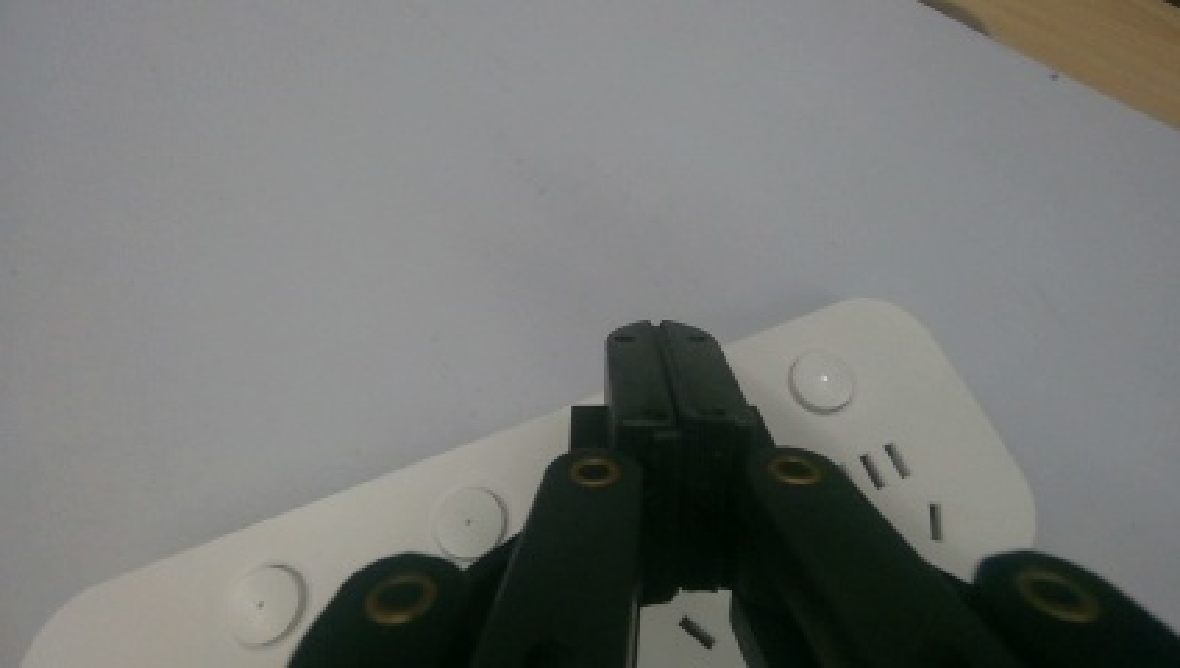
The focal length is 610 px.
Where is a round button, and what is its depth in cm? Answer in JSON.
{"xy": [819, 379], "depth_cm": 13.7}
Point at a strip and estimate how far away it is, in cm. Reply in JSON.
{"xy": [903, 418], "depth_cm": 13.5}
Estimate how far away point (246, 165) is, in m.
0.20
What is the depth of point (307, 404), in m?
0.17
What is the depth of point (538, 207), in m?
0.19
